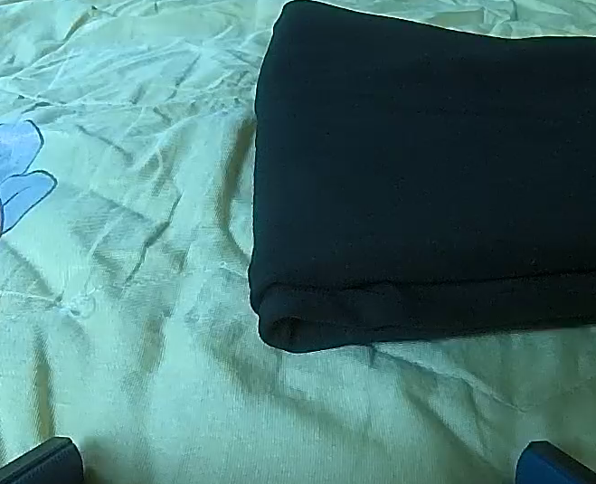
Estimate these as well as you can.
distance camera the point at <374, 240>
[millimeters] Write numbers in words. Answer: one hundred seventy-five millimetres
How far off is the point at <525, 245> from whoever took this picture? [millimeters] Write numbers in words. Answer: one hundred seventy-three millimetres
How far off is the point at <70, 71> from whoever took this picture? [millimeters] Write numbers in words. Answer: three hundred thirty-nine millimetres
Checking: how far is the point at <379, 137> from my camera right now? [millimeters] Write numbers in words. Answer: two hundred twenty-six millimetres
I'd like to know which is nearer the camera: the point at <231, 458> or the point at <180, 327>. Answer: the point at <231, 458>
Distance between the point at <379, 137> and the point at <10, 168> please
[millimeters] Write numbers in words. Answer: one hundred forty-two millimetres
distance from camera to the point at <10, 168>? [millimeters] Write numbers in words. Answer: two hundred forty-eight millimetres
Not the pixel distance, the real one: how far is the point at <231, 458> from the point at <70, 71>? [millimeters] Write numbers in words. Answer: two hundred sixty-three millimetres
